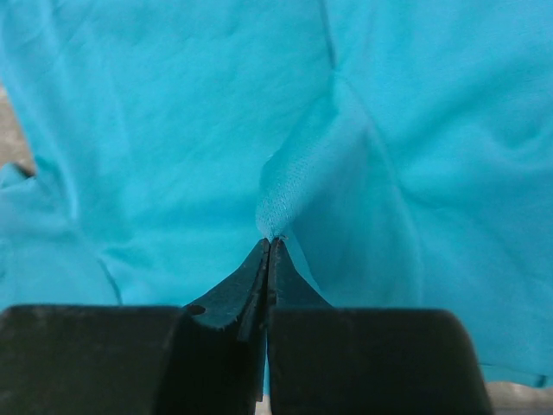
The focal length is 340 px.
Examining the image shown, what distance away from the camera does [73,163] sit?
0.756 feet

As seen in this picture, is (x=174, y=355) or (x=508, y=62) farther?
(x=508, y=62)

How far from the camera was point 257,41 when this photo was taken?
0.184m

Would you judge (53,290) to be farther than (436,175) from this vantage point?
Yes

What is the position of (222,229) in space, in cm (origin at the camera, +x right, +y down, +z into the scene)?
(-4.0, 1.6, 22.3)

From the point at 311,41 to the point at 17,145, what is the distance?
219mm

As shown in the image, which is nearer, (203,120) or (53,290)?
(203,120)

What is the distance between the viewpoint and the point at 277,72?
187 mm

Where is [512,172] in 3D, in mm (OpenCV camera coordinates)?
(112, -16, 164)

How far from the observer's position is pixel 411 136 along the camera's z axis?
172mm

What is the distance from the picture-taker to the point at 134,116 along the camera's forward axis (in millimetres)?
213

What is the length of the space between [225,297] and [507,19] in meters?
0.169

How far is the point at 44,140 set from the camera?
0.748 ft

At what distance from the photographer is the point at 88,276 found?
0.260 m

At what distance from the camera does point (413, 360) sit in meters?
0.031

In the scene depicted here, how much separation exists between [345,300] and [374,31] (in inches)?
5.85

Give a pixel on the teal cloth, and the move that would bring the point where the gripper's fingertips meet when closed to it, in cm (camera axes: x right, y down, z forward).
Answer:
[173,130], offset (-6.3, -6.5, 6.1)
